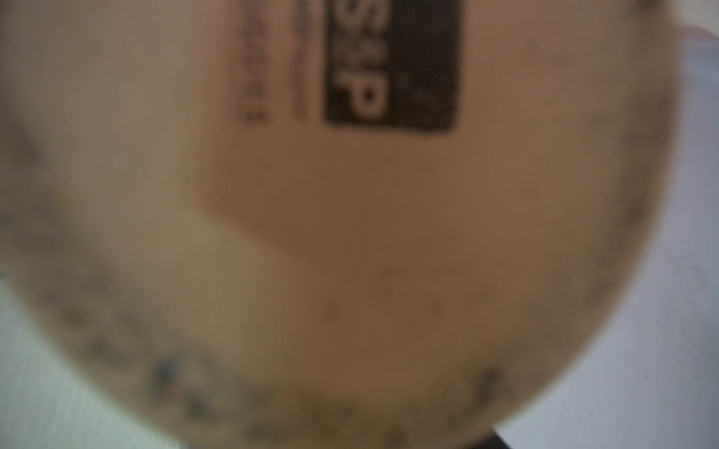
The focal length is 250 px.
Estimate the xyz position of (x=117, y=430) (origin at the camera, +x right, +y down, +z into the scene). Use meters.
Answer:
(-0.102, 0.082, 0.105)

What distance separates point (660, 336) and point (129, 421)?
0.814ft

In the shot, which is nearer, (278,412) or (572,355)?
(278,412)

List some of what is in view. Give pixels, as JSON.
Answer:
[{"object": "black rectangular stamp", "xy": [391, 66]}]

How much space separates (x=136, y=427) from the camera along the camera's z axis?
0.10 meters

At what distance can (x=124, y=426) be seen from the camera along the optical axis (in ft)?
0.34

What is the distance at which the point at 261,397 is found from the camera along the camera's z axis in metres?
0.09

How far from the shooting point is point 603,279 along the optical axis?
4.68 inches

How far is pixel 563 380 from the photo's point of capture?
12.1cm

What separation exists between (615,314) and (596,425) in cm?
5.2

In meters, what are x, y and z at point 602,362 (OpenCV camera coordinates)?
(0.117, 0.065, 0.122)

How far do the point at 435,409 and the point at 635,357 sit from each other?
0.406ft

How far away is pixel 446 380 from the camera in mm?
99

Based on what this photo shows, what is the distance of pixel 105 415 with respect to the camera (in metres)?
0.10

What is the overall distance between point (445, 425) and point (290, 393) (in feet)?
0.15

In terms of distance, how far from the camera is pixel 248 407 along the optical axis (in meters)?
0.09

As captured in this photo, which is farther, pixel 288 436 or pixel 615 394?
pixel 615 394
